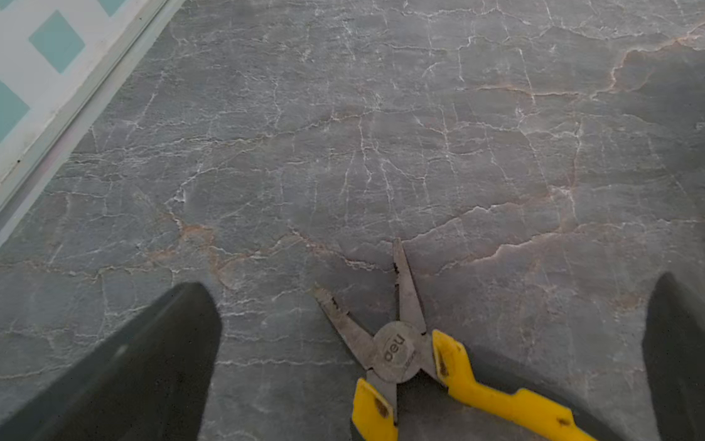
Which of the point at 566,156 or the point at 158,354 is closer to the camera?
the point at 158,354

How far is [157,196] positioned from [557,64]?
27.2 cm

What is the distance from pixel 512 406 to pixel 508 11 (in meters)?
0.277

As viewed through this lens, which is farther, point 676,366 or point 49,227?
point 49,227

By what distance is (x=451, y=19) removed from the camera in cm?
31.1

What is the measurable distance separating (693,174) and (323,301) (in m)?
0.211

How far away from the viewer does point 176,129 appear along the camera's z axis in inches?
12.03

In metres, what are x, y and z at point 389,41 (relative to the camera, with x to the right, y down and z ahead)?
(0.030, -0.130, 0.315)

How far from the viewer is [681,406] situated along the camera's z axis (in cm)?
7.6

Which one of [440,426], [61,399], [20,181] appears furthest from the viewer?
[20,181]

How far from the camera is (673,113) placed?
9.14 inches

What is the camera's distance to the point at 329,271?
8.49 inches

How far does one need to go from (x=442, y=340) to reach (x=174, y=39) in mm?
315

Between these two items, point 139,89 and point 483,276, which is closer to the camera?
point 483,276

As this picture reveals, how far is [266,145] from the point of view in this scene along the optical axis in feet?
0.900

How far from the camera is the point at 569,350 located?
173 millimetres

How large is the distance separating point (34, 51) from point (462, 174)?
0.930 feet

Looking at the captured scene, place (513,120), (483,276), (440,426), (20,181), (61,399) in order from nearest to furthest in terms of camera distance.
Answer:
(61,399) → (440,426) → (483,276) → (513,120) → (20,181)

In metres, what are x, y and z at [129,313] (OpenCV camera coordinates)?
(-0.100, 0.039, 0.223)

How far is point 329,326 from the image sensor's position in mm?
199

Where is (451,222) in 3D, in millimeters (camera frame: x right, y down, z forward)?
(53, 0, 219)

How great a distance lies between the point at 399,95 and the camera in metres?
0.274

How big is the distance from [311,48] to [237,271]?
0.179 m
